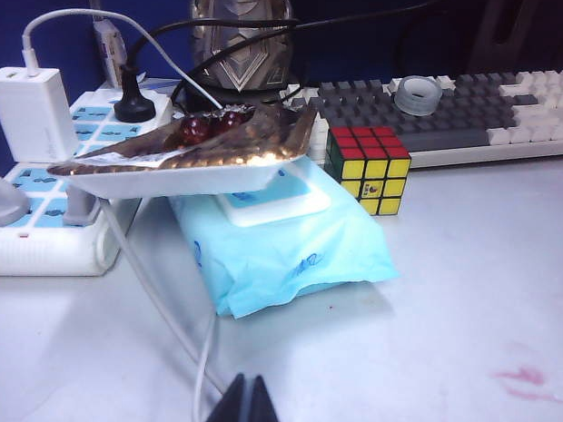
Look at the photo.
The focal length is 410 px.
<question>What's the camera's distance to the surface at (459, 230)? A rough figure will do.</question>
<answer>0.33 metres</answer>
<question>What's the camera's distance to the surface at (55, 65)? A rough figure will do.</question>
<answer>0.43 metres</answer>
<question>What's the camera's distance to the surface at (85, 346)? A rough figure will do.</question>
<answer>0.24 metres</answer>
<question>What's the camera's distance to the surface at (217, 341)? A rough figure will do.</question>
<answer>0.25 metres</answer>
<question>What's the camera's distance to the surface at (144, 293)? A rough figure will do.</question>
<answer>0.28 metres</answer>
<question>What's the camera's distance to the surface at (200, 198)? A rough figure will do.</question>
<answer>0.29 metres</answer>
